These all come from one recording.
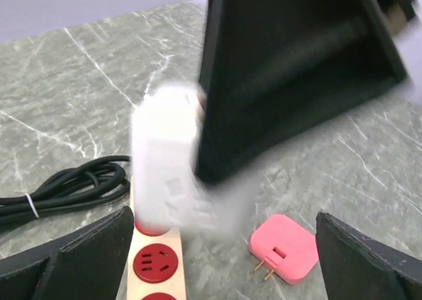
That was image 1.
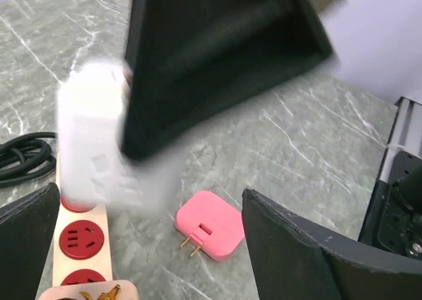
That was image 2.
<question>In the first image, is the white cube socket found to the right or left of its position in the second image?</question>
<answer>right</answer>
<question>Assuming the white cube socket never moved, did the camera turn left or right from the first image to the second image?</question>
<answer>right</answer>
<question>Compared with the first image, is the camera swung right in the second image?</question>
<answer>yes</answer>
